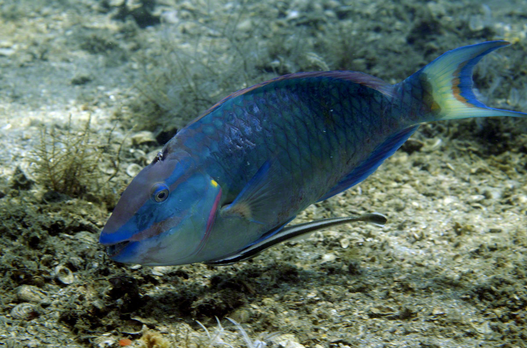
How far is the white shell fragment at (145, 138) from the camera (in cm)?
165.0
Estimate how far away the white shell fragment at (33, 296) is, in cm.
110.9
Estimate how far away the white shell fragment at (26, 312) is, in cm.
108.8
